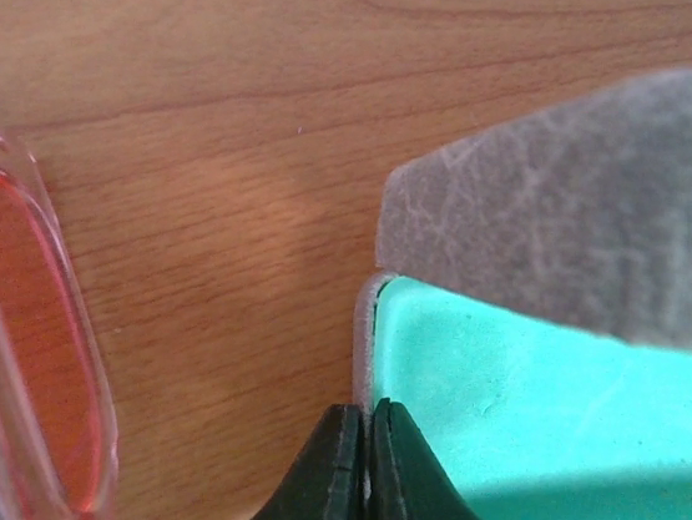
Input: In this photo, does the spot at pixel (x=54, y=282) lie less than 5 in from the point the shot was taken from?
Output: yes
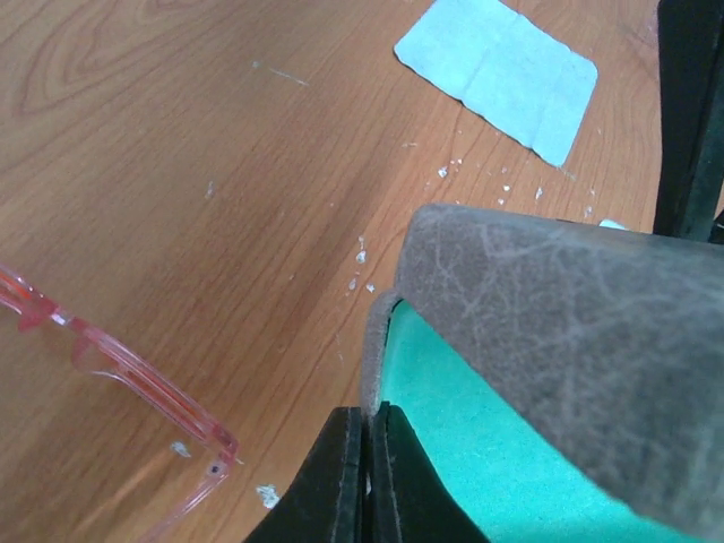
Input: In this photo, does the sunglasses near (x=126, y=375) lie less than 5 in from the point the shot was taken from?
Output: no
